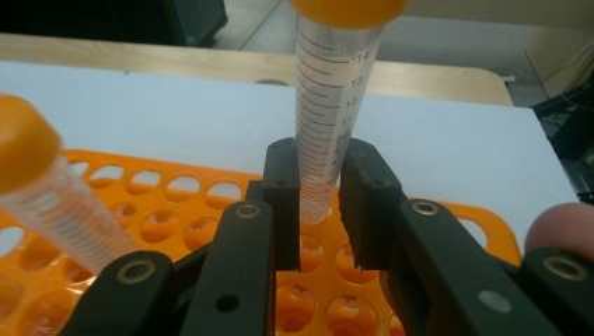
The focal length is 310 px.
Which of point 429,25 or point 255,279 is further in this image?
point 429,25

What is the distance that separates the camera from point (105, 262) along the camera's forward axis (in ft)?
0.288

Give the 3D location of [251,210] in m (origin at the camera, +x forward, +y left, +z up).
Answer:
(0.074, 0.011, -0.010)

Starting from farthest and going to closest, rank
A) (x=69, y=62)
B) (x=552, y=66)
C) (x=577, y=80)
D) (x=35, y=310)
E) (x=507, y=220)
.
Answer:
(x=552, y=66) → (x=577, y=80) → (x=69, y=62) → (x=507, y=220) → (x=35, y=310)

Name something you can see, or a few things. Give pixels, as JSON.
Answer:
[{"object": "orange-capped tube", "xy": [329, 105]}]

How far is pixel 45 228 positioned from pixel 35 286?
2.67 inches

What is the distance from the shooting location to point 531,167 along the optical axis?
0.709ft

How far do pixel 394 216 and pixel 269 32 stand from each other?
211.1cm

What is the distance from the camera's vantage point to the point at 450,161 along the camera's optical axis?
223mm

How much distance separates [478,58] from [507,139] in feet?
5.736

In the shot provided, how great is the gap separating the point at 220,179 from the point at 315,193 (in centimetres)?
7.1

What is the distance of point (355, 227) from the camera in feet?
0.276

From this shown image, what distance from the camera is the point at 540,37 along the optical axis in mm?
1498

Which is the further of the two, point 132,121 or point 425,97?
point 425,97

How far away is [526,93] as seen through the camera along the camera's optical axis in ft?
4.672

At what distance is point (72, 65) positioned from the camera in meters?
0.389

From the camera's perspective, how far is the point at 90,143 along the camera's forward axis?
0.253 metres

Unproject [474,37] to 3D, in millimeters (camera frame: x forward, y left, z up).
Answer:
(1834, -1078, 794)
